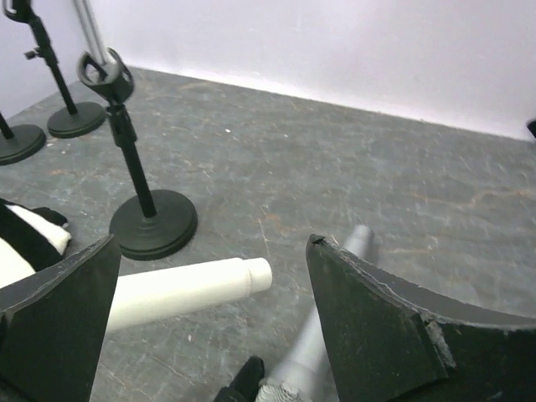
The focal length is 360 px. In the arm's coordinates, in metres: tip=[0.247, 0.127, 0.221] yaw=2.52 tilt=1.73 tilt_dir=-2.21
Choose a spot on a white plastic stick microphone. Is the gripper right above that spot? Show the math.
White plastic stick microphone: pixel (297, 376)
Where the gripper would land: below the picture
Offset right in the picture ≈ 0.044 m
Offset up in the picture ≈ 0.014 m
Picture right, in the arm's axes = (cos(yaw), sin(yaw)) = (cos(2.52), sin(2.52)) = (-0.813, 0.582)
Picture up, in the arm's axes = (-sin(yaw), cos(yaw)) = (-0.582, -0.813)
Move = offset right × picture right + offset up × picture up = 0.044 × (-0.813, 0.582) + 0.014 × (-0.582, -0.813) = (-0.044, 0.014) m
New position = tip + move = (0.247, 0.127) + (-0.044, 0.014) = (0.203, 0.141) m
Distance to move = √((-0.044)² + 0.014²) = 0.046 m
Lined up (within 0.02 m)? 0.046 ≥ 0.02, so no
